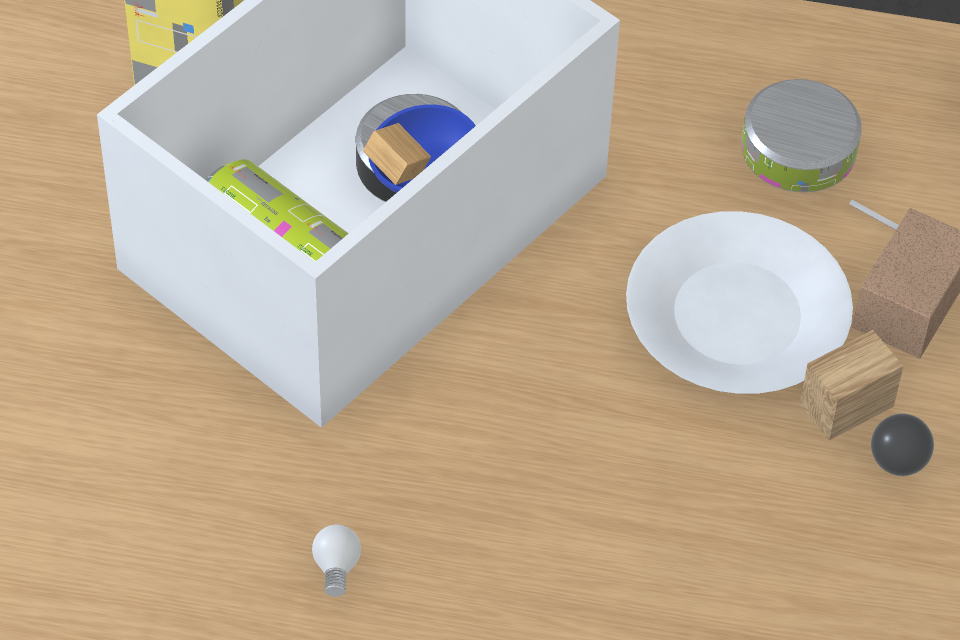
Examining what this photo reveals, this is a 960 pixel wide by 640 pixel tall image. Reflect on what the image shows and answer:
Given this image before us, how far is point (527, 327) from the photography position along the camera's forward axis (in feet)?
6.695

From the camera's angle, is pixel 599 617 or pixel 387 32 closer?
pixel 599 617

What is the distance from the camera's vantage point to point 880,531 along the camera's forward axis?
1.948 m

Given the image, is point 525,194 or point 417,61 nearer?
point 525,194

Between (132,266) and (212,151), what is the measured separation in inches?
3.89

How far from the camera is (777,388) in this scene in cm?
199.2

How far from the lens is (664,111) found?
2.160 m

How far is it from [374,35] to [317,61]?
6.4cm

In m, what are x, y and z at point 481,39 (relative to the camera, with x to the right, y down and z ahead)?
(0.001, -0.203, 2.106)

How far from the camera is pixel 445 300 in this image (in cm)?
202.6

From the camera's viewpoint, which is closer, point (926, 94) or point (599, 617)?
point (599, 617)

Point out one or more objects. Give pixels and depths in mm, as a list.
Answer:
- box (911, 284): 2008 mm
- block (851, 384): 1958 mm

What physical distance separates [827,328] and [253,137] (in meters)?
0.431

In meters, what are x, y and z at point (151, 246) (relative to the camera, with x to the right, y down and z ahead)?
(-0.225, -0.050, 1.997)

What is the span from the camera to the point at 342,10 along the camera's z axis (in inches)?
81.96

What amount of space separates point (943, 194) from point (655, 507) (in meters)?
0.350

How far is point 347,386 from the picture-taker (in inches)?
78.01

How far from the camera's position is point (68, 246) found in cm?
207.4
